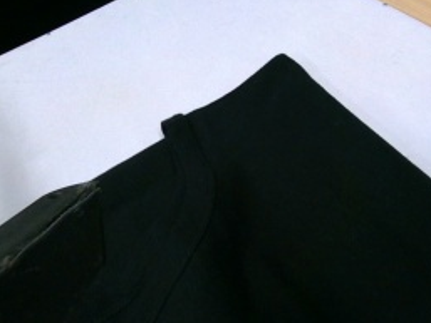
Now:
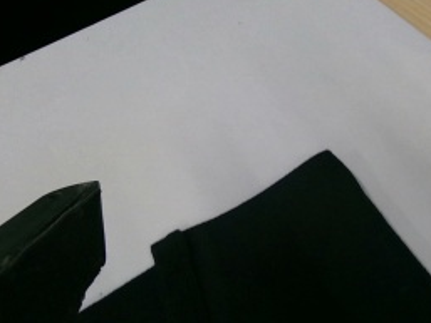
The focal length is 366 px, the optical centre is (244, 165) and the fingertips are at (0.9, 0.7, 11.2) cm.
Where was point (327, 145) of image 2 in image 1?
[282, 51]
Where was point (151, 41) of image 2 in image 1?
[148, 11]
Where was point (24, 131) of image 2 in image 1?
[56, 78]
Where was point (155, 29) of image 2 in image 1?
[150, 4]
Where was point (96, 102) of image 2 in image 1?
[110, 54]
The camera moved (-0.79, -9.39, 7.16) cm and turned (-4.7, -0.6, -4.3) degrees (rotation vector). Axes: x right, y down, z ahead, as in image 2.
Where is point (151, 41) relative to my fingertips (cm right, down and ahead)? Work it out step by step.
Same point in image 1: (148, 11)
Lens distortion: small
Without the rotation = (148, 11) rotated by (4.7, 0.6, 4.3) degrees = (162, -32)
Parallax in y = -32 - 41 = -73 px
Pixels from centre = -32 - 165 = -197 px
Depth = (focal length * move down - pixels from centre * move ahead) / parallax = (366 * (-9.39) - (-197) * 7.16) / (-73) = (-3436.74 - (-1410.52)) / (-73) = -2026.22 / (-73) = 27.8 cm
Right of the camera = (x - centre x) * depth / focal length = (151 - 244) * 27.8 / 366 = -7.1 cm
Down from the camera = (y - centre y) * depth / focal length = (41 - 165) * 27.8 / 366 = -9.4 cm
From the fingertips = (right, down, depth) - fingertips = (-7.1, -9.4, 27.8) - (0.9, 0.7, 11.2) = (-8.0, -10.1, 16.6) cm
Between the fingers? no
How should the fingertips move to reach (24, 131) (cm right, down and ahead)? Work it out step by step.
Same point in image 1: (56, 78)
Lens distortion: small
Without the rotation = (56, 78) rotated by (4.7, 0.6, 4.3) degrees = (65, 32)
Parallax in y = 32 - 131 = -99 px
Pixels from centre = 32 - 165 = -133 px
Depth = (focal length * move down - pixels from centre * move ahead) / parallax = (366 * (-9.39) - (-133) * 7.16) / (-99) = (-3436.74 - (-952.28)) / (-99) = -2484.46 / (-99) = 25.1 cm
Right of the camera ~ -15.2 cm
Down from the camera ~ -2.4 cm
From the fingertips = (right, down, depth) - fingertips = (-15.2, -2.4, 25.1) - (0.9, 0.7, 11.2) = (-16.1, -3.1, 13.9) cm
Between the fingers? no
